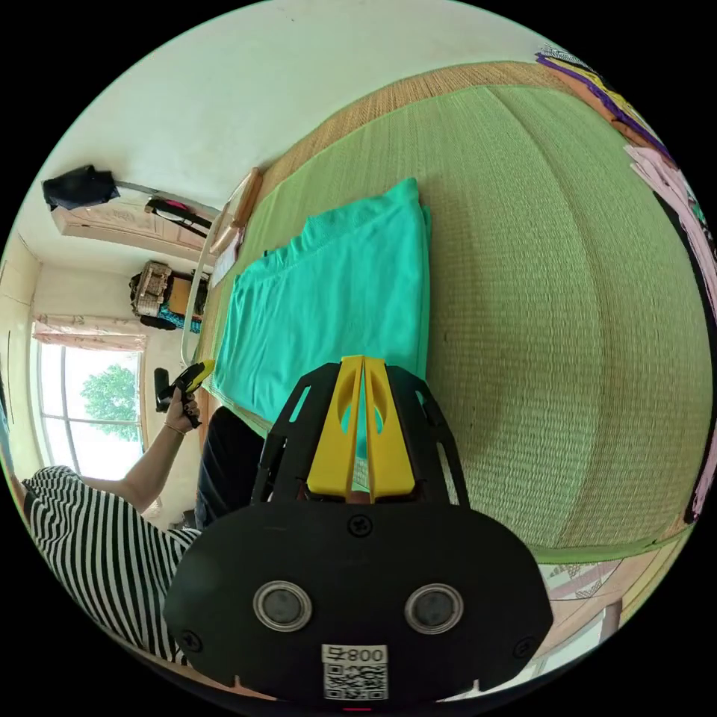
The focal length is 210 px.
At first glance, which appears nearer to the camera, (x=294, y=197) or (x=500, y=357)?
(x=500, y=357)

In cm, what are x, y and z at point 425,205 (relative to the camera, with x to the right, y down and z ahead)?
(7.5, -18.3, 19.2)

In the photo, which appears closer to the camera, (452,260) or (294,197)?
(452,260)

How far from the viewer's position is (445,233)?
0.178m

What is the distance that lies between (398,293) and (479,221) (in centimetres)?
11.3

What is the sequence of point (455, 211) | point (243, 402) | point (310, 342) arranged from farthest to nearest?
point (243, 402), point (310, 342), point (455, 211)

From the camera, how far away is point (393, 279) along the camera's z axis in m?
0.192

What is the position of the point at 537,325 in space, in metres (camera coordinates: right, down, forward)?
(0.140, -0.031, 0.127)

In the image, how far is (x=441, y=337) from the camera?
0.178 metres

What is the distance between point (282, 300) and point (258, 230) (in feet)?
1.216

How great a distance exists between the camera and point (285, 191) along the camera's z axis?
42.5 cm

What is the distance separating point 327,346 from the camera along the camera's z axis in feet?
0.810

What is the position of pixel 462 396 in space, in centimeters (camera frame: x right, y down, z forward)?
(8.6, 2.7, 16.1)

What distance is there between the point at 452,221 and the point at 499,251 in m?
0.061

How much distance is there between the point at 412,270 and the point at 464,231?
7.2cm

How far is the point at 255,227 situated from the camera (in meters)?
0.519

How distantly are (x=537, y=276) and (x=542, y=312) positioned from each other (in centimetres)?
3.2

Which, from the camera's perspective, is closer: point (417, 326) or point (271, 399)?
point (417, 326)

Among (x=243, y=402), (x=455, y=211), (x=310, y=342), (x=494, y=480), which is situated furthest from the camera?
(x=243, y=402)

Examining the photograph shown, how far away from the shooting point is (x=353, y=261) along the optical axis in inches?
9.15

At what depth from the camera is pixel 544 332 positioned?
0.124 m

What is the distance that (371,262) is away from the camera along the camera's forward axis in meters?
0.214

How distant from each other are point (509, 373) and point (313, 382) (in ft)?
0.480
